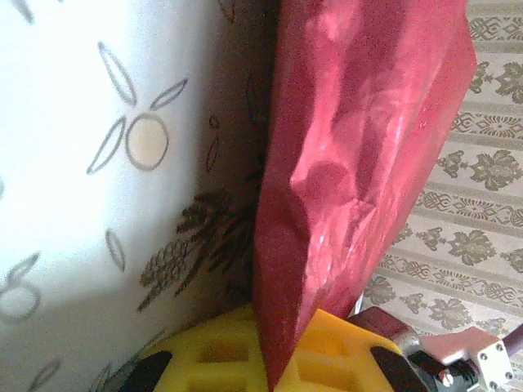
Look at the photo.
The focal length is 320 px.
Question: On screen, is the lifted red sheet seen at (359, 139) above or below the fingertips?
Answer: above

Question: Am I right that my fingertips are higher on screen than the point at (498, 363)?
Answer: yes

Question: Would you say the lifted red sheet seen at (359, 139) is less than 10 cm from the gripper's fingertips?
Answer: yes

